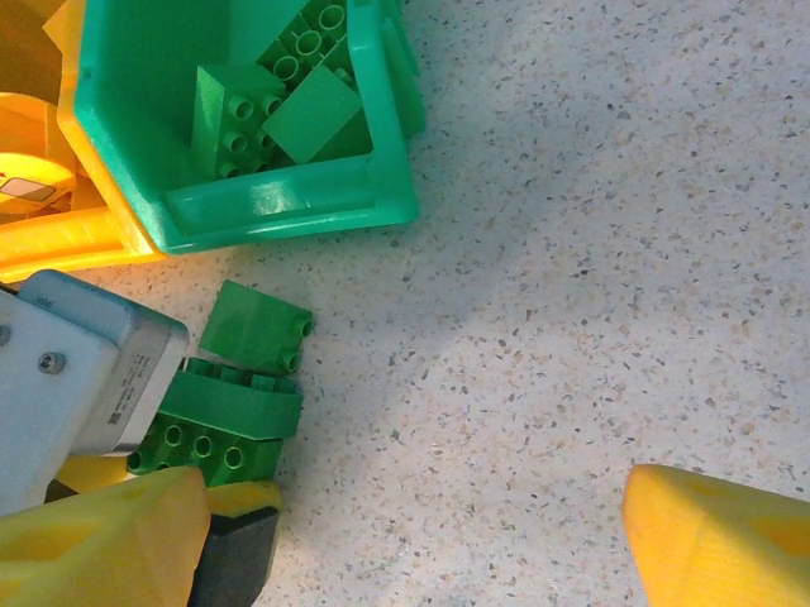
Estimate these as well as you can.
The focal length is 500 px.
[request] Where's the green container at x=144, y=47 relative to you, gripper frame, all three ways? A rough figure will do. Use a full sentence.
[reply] Relative to the gripper's fingertips, the green container at x=144, y=47 is positioned 115 mm to the left, 80 mm up and 170 mm forward.
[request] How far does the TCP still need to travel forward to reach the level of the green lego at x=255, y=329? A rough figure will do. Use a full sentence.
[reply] Only counting the approach direction, the green lego at x=255, y=329 is forward of the fingertip plane by 116 mm.
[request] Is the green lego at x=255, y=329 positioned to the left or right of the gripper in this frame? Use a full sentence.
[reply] To reach the green lego at x=255, y=329, the hand has to go left.
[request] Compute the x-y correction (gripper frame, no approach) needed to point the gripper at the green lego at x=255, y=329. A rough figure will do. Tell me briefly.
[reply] You'd move 66 mm to the left and 29 mm down.
